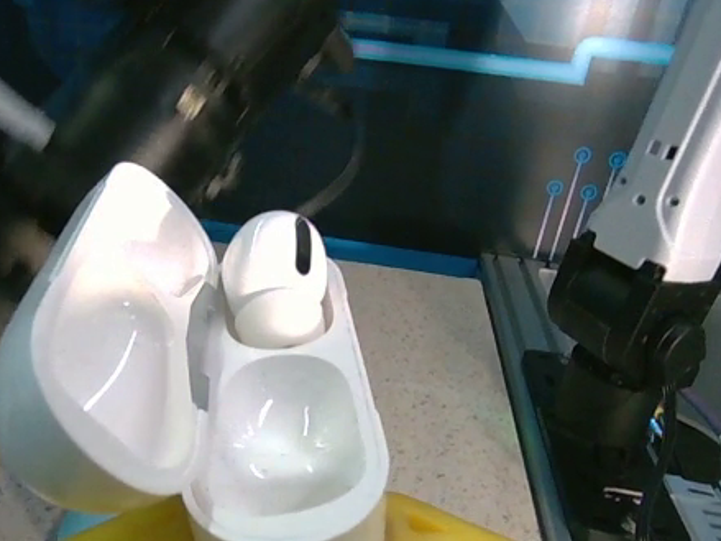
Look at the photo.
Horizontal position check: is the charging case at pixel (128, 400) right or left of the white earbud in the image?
Left.
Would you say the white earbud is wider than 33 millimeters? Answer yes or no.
No.
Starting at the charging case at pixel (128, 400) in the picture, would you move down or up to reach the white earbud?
Up.
